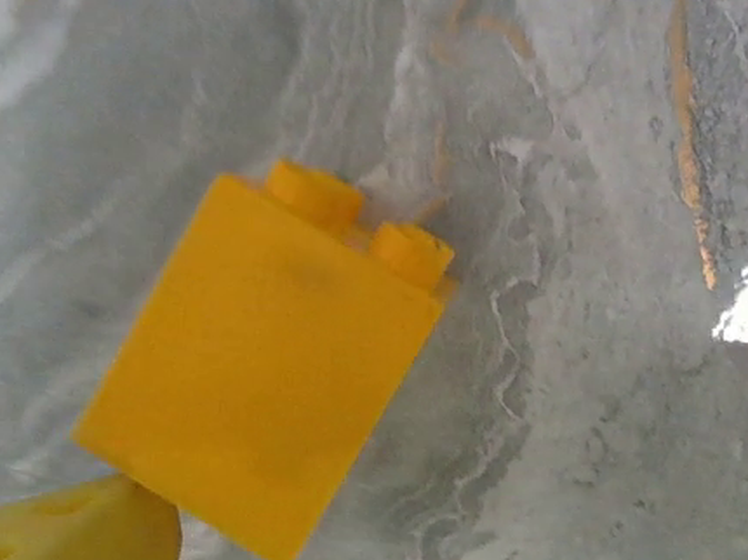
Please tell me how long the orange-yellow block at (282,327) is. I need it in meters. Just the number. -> 0.047
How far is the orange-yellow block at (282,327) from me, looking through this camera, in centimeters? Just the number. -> 8.1
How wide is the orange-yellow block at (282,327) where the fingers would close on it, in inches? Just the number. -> 1.2
